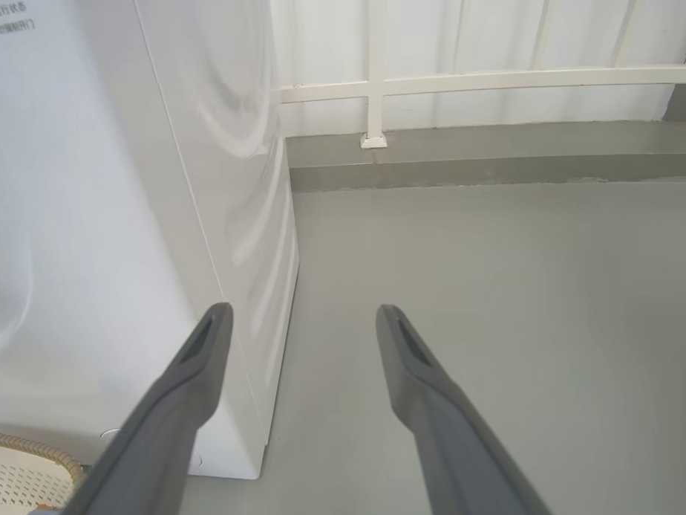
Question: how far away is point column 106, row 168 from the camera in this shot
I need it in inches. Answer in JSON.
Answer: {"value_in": 6.2}

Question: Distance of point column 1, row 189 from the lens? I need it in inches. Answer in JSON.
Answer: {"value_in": 7.1}

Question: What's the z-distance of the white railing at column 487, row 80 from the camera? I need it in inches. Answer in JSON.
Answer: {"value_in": 35.3}

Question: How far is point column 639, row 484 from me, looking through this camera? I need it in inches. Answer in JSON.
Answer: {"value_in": 15.9}

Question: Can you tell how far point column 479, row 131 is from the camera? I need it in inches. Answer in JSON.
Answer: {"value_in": 40.9}

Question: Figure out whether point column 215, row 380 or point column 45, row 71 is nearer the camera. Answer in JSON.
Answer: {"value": "point column 215, row 380"}

